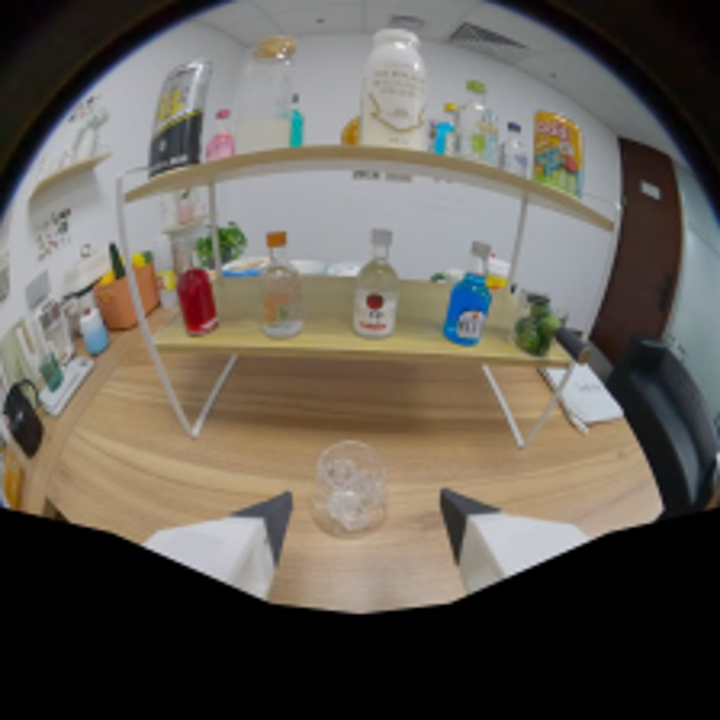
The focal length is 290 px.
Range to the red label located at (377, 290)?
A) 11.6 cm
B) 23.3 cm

B

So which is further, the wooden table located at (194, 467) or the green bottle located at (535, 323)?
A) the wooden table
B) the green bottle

A

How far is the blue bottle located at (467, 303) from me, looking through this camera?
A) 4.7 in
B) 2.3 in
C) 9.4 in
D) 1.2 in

C

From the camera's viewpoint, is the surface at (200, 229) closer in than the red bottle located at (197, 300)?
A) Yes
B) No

B

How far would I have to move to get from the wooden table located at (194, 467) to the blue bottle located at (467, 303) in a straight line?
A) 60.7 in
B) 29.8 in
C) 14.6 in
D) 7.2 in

C

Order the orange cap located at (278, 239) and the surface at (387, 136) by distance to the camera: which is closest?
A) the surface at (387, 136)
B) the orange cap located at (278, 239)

A

